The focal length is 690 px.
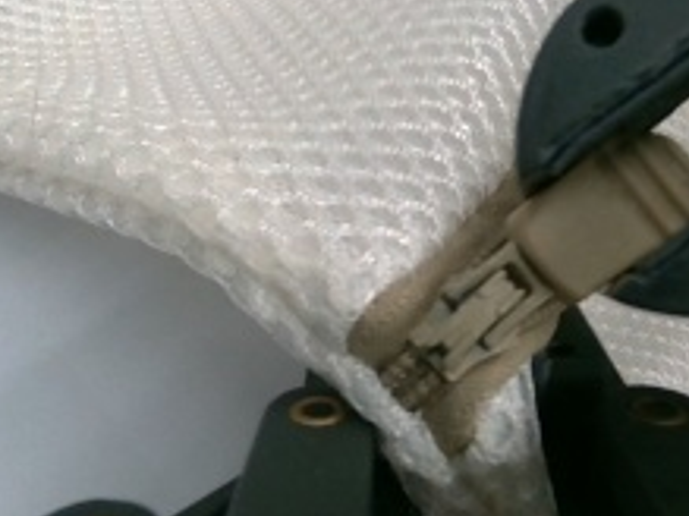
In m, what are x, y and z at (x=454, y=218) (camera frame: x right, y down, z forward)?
(0.010, -0.003, 0.060)

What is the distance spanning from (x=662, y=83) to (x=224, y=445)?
0.250 ft

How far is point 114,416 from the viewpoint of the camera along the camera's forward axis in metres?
0.096

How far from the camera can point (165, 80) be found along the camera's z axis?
0.274 ft

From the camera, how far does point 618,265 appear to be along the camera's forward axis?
0.052 meters

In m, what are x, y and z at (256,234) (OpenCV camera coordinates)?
(-0.008, -0.002, 0.063)

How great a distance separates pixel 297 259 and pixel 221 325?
4.9cm

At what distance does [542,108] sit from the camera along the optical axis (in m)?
0.050

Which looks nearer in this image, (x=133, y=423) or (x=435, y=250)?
(x=435, y=250)

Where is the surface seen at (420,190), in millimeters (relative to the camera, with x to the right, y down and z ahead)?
(7, -6, 62)

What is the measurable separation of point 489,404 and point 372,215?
20 mm

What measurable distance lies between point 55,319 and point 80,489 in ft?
0.079

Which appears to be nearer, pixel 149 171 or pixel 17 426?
pixel 149 171

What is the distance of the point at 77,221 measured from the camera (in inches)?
4.21

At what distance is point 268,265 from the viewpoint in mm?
63

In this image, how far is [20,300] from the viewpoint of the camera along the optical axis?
9.8 cm

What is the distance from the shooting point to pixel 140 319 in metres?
0.103

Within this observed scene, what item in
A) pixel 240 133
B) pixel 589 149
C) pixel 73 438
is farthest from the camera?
pixel 73 438

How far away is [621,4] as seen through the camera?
1.92 inches

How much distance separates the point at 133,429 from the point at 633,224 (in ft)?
0.239

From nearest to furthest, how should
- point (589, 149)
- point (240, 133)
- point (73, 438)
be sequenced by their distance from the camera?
1. point (589, 149)
2. point (240, 133)
3. point (73, 438)

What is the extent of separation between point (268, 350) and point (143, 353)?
0.019m

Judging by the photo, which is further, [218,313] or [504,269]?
[218,313]
